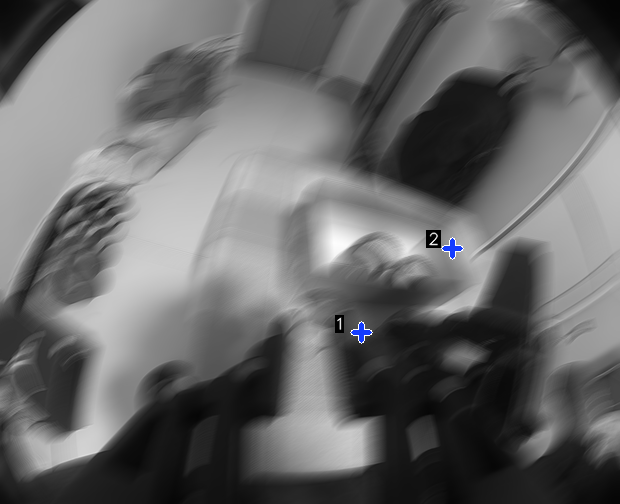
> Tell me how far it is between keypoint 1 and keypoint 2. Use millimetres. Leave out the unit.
153
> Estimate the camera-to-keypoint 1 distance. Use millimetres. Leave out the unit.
226
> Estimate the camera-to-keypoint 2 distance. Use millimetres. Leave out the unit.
253
